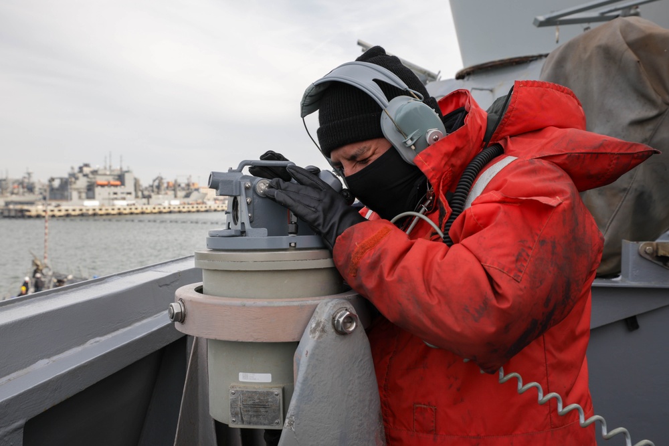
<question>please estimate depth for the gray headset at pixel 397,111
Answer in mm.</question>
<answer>I'd estimate 1142 mm.</answer>
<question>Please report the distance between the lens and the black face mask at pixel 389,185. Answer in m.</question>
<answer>Looks like 1.223 m.</answer>
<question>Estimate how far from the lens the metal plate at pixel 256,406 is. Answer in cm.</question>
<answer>105.6 cm, roughly.</answer>
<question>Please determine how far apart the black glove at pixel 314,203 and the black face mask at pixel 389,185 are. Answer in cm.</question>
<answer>Straight line: 18.1 cm.</answer>
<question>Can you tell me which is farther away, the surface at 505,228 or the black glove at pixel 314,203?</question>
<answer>The farther one is the black glove at pixel 314,203.</answer>
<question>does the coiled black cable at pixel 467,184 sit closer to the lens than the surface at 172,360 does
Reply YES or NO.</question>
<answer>YES.</answer>
